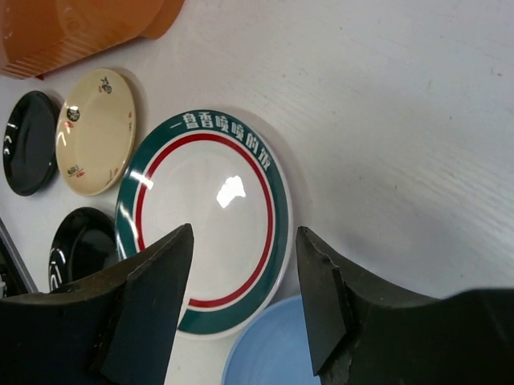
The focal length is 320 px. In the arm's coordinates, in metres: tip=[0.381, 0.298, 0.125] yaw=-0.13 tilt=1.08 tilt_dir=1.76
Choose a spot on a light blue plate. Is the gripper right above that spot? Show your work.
Light blue plate: pixel (270, 354)
Going straight down, the gripper lands at: (318, 232)
Offset right in the image ~ -0.040 m
Offset up in the image ~ -0.098 m
Image right, in the arm's axes = (cos(yaw), sin(yaw)) = (cos(-0.13), sin(-0.13)) = (0.992, -0.130)
Image up, in the arm's axes = (-sin(yaw), cos(yaw)) = (0.130, 0.992)
Move = offset right * image right + offset up * image up = -0.040 * (0.992, -0.130) + (-0.098) * (0.130, 0.992) = (-0.052, -0.092) m
Target = tip + move = (0.381, 0.298) + (-0.052, -0.092) = (0.329, 0.206) m
Distance to move = sqrt((-0.052)**2 + (-0.092)**2) = 0.106 m
Lined up (within 0.02 m)? 0.106 >= 0.02, so no
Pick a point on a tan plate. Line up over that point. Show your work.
Tan plate: pixel (95, 136)
Going straight down, the gripper lands at: (318, 232)
Offset right in the image ~ -0.284 m
Offset up in the image ~ 0.115 m
Image right, in the arm's axes = (cos(yaw), sin(yaw)) = (cos(-0.13), sin(-0.13)) = (0.992, -0.130)
Image up, in the arm's axes = (-sin(yaw), cos(yaw)) = (0.130, 0.992)
Move = offset right * image right + offset up * image up = -0.284 * (0.992, -0.130) + 0.115 * (0.130, 0.992) = (-0.267, 0.151) m
Target = tip + move = (0.381, 0.298) + (-0.267, 0.151) = (0.114, 0.449) m
Distance to move = sqrt((-0.267)**2 + 0.151**2) = 0.307 m
Already lined up (within 0.02 m)? 0.307 >= 0.02, so no
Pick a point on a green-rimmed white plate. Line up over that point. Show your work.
Green-rimmed white plate: pixel (204, 172)
Going straight down, the gripper lands at: (318, 232)
Offset right in the image ~ -0.110 m
Offset up in the image ~ 0.055 m
Image right, in the arm's axes = (cos(yaw), sin(yaw)) = (cos(-0.13), sin(-0.13)) = (0.992, -0.130)
Image up, in the arm's axes = (-sin(yaw), cos(yaw)) = (0.130, 0.992)
Move = offset right * image right + offset up * image up = -0.110 * (0.992, -0.130) + 0.055 * (0.130, 0.992) = (-0.102, 0.069) m
Target = tip + move = (0.381, 0.298) + (-0.102, 0.069) = (0.279, 0.367) m
Distance to move = sqrt((-0.102)**2 + 0.069**2) = 0.123 m
Already lined up (within 0.02 m)? 0.123 >= 0.02, so no
